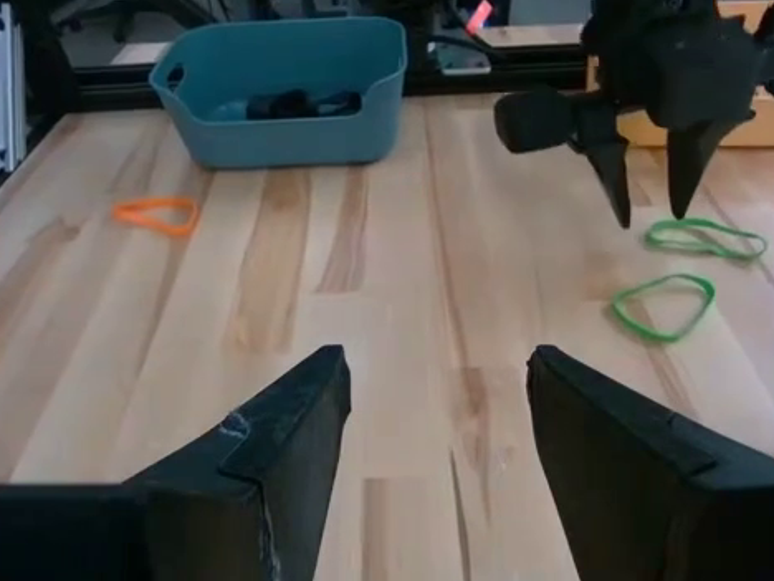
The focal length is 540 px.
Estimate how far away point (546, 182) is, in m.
0.435
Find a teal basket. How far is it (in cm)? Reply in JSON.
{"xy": [235, 62], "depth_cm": 51.6}
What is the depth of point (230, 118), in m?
0.521
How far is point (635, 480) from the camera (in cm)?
6.9
